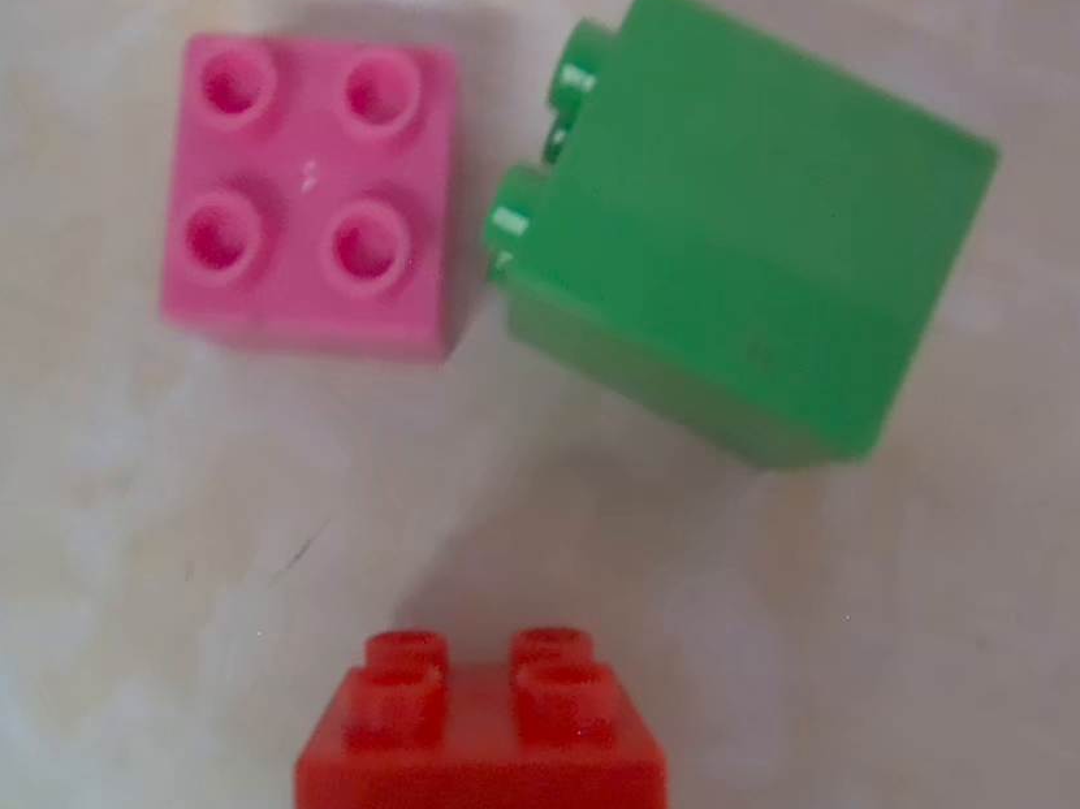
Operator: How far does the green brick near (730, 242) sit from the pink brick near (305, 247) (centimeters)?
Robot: 4.6 centimeters
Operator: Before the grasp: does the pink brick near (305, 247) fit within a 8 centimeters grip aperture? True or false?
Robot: true
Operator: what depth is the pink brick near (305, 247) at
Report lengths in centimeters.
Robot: 9.9 centimeters
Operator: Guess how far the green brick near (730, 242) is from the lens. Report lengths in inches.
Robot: 3.4 inches
